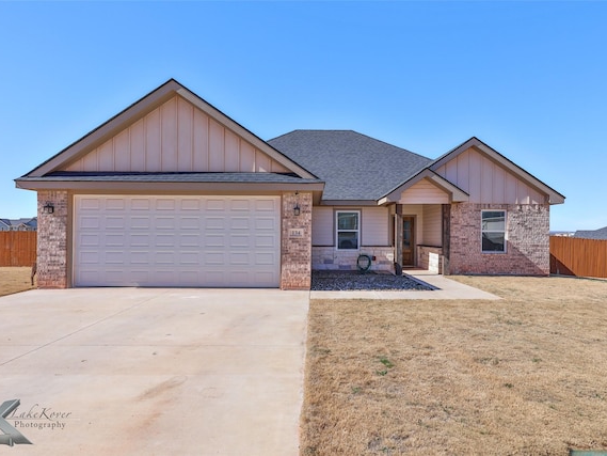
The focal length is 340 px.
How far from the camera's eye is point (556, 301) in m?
8.70

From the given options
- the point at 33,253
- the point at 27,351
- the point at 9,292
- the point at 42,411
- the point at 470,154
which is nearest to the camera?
the point at 42,411

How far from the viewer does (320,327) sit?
20.4 feet

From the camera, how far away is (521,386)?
3856 millimetres

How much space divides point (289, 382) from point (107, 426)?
6.02 feet

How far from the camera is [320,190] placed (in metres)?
9.90

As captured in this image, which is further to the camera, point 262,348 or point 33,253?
point 33,253

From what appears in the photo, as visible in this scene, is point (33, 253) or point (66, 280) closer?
point (66, 280)

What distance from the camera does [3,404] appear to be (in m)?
3.59

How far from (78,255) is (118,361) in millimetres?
7022

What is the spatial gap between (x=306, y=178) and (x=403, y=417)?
24.7ft

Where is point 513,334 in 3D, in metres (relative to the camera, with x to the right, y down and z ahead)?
(3.63, 1.84, 5.85)

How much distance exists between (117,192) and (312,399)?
9.11m

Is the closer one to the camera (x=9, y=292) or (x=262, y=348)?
(x=262, y=348)

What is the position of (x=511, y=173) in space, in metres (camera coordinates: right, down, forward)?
(8.51, -2.22, 13.85)

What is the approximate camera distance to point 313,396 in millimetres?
3594

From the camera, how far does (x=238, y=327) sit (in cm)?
633

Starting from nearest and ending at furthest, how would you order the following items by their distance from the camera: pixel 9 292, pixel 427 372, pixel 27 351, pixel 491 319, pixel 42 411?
pixel 42 411
pixel 427 372
pixel 27 351
pixel 491 319
pixel 9 292

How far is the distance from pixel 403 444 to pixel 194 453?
1.69 m

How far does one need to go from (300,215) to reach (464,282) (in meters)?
6.41

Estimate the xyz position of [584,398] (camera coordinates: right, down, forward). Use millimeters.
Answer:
(2960, 1799, 3558)

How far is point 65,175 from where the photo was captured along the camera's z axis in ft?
33.2

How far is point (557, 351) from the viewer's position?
16.4ft
